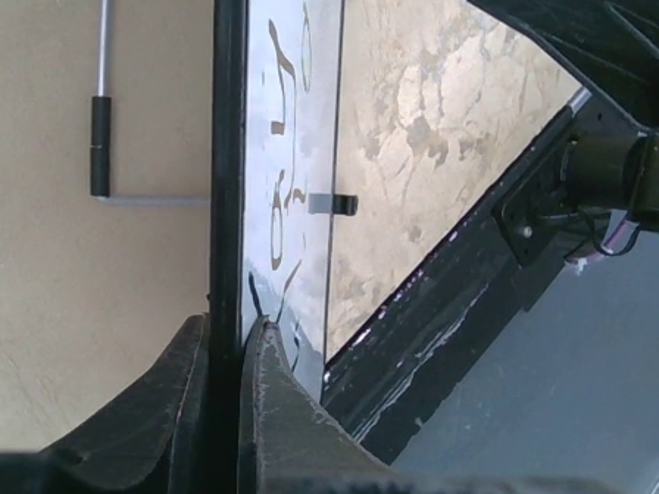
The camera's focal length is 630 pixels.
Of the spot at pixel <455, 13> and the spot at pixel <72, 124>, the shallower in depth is the spot at pixel <72, 124>.
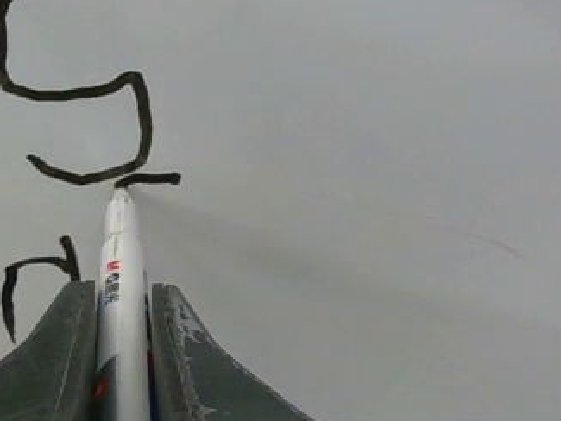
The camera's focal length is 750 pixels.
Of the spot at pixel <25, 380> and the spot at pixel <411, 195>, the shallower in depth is the spot at pixel <25, 380>.
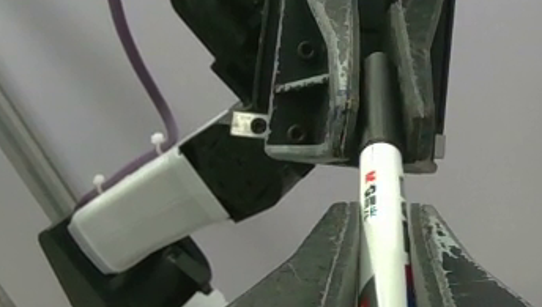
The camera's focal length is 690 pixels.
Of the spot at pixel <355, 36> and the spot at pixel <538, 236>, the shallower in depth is the spot at pixel <355, 36>.
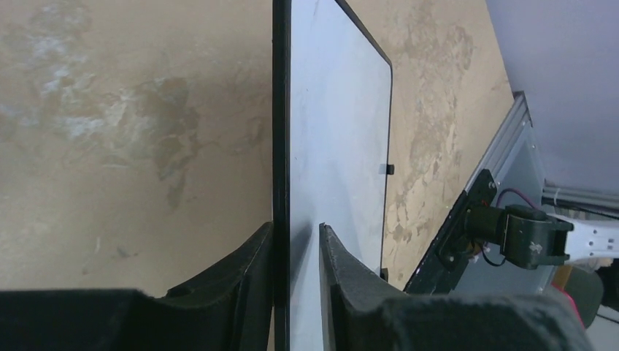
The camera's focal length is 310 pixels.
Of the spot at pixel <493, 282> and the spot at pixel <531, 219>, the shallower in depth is the spot at pixel <531, 219>.
